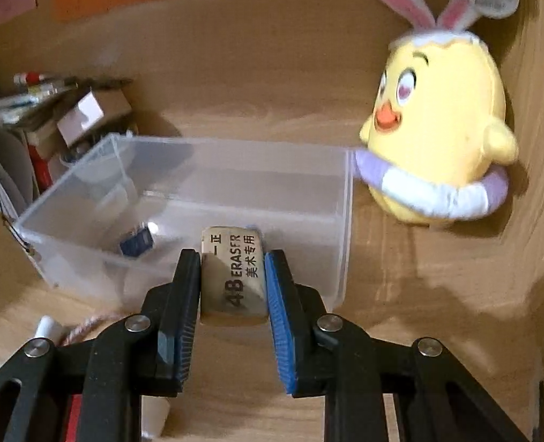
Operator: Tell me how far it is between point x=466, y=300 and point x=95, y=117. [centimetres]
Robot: That's roughly 42.1 cm.
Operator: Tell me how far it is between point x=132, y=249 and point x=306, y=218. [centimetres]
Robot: That's roughly 16.9 cm.
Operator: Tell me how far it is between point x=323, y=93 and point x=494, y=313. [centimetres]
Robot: That's roughly 29.5 cm.
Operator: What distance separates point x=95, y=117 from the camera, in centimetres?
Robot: The depth is 32.7 cm.
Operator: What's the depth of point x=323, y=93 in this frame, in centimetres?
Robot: Estimated at 36.3 cm.
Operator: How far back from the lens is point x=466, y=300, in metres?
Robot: Roughly 0.239 m from the viewpoint.
